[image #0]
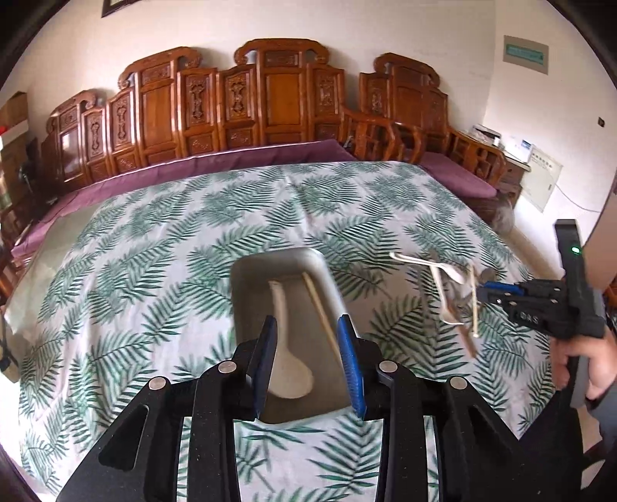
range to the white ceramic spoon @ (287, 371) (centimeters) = 25
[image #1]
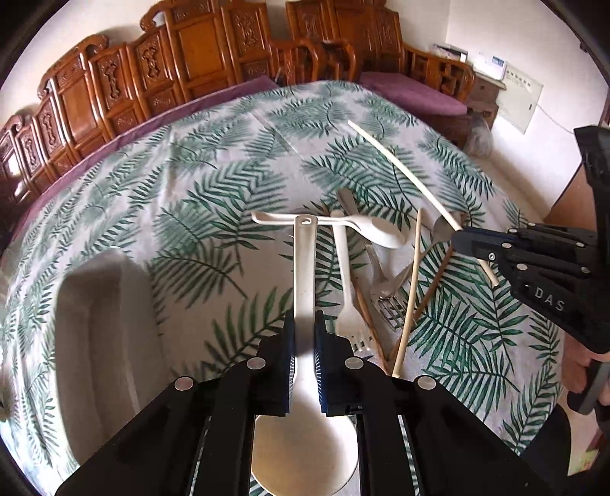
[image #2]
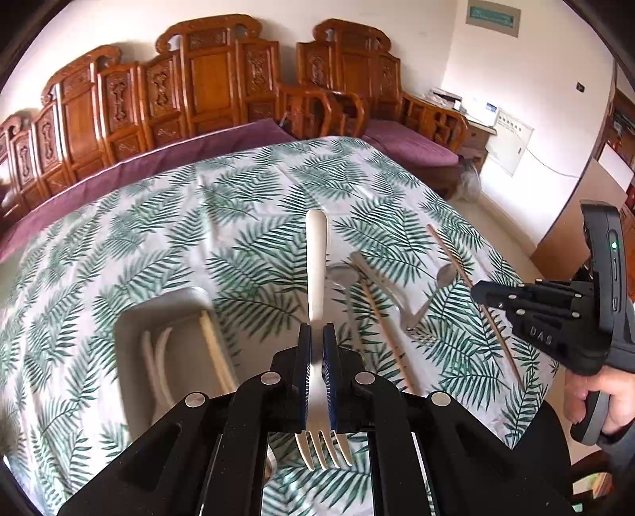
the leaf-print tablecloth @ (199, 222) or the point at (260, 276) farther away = leaf-print tablecloth @ (199, 222)
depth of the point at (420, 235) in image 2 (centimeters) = 41
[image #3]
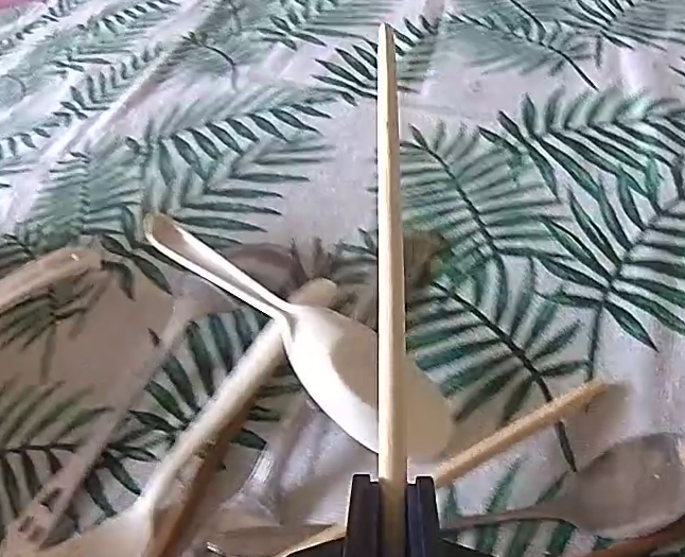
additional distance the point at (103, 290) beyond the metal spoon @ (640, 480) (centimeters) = 11
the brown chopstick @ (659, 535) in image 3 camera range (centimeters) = 15
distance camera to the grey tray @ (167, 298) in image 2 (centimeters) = 23
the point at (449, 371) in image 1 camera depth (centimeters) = 16
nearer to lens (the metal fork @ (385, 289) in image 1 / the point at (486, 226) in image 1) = metal fork @ (385, 289) in image 1
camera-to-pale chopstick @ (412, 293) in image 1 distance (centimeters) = 20
